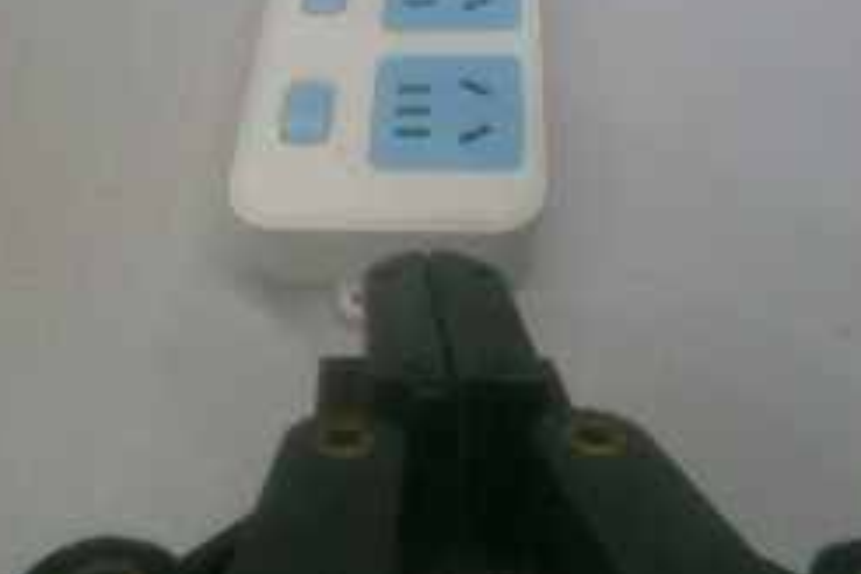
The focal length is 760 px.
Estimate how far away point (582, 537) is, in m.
0.061
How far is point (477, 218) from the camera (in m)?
0.161
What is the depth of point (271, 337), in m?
0.184
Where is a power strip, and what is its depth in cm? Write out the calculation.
Pixel: (390, 166)
Edges: (253, 73), (537, 73)
Size in the image = 537 - 253 = 284 px
True size: about 6.9 cm
Distance = focal length * true size / size in the image = 760 * 6.9 / 284 = 18.5 cm
